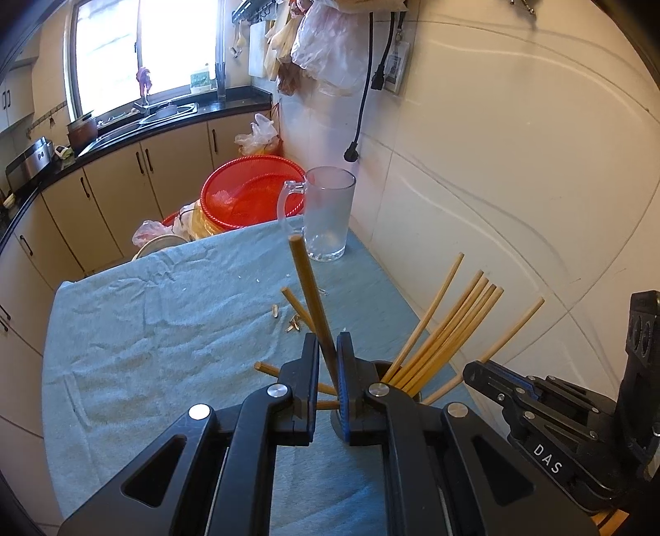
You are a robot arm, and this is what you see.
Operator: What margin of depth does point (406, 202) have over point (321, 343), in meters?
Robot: about 0.391 metres
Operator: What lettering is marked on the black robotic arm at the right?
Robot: White letters reading "DAS"
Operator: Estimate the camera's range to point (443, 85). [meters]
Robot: about 0.300 metres
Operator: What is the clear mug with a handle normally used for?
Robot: It is normally used for holding and drinking beverages.
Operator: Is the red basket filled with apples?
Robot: No, there are no apples in the red basket.
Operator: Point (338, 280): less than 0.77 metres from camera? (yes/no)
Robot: yes
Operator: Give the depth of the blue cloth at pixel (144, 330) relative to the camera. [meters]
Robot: about 0.320 metres
